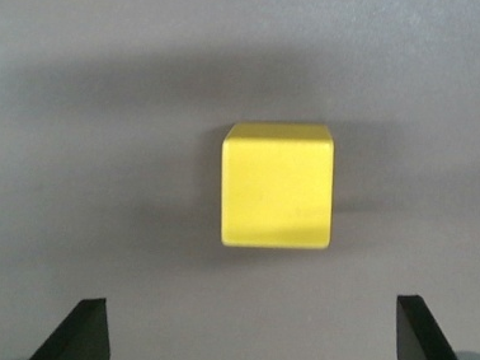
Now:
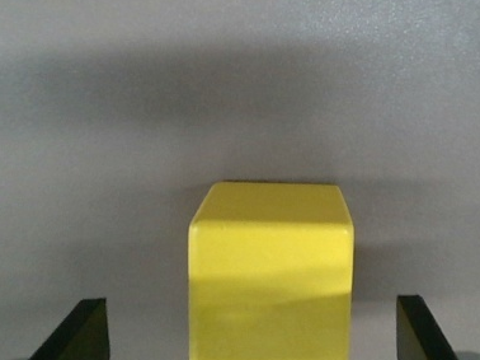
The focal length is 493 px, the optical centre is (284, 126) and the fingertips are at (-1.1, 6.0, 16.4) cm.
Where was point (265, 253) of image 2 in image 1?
[274, 159]
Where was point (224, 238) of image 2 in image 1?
[246, 149]
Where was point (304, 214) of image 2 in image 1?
[300, 136]
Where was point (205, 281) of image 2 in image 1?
[233, 177]
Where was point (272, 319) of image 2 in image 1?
[278, 204]
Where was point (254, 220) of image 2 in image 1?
[267, 138]
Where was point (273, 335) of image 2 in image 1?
[279, 215]
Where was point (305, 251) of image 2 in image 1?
[301, 158]
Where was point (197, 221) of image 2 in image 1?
[228, 139]
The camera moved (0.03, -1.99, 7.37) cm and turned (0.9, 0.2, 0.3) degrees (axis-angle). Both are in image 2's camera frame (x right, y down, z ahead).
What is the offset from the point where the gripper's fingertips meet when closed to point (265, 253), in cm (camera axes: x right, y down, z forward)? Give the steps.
Match in image 1: (274, 159)
Lens distortion: small
With the camera's turn undone = (274, 159) rotated by (-0.9, -0.2, -0.3) degrees = (272, 167)
Disparity in y = 167 - 253 = -86 px
Pixels from centre = 167 - 126 = 41 px
Depth = (focal length · move down - pixels from centre · move ahead) / disparity = (493 · (-1.99) - 41 · 7.37) / (-86) = (-981.07 - 302.17) / (-86) = -1283.24 / (-86) = 14.9 cm
Right of the camera = (x - centre x) · depth / focal length = (265 - 284) · 14.9 / 493 = -0.6 cm
Down from the camera = (y - centre y) · depth / focal length = (253 - 126) · 14.9 / 493 = 3.8 cm
Offset = (right, down, depth) - fingertips = (-0.6, 3.8, 14.9) - (-1.1, 6.0, 16.4) = (0.5, -2.2, -1.5) cm
Is that point where the fingertips would close? no
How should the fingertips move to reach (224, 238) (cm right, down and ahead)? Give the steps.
Match in image 1: (246, 149)
Lens distortion: small
With the camera's turn undone = (246, 149) rotated by (-0.9, -0.2, -0.3) degrees = (244, 157)
Disparity in y = 157 - 238 = -81 px
Pixels from centre = 157 - 126 = 31 px
Depth = (focal length · move down - pixels from centre · move ahead) / disparity = (493 · (-1.99) - 31 · 7.37) / (-81) = (-981.07 - 228.47) / (-81) = -1209.54 / (-81) = 14.9 cm
Right of the camera = (x - centre x) · depth / focal length = (224 - 284) · 14.9 / 493 = -1.8 cm
Down from the camera = (y - centre y) · depth / focal length = (238 - 126) · 14.9 / 493 = 3.4 cm
Offset = (right, down, depth) - fingertips = (-1.8, 3.4, 14.9) - (-1.1, 6.0, 16.4) = (-0.7, -2.6, -1.5) cm
Is that point where the fingertips would close? no
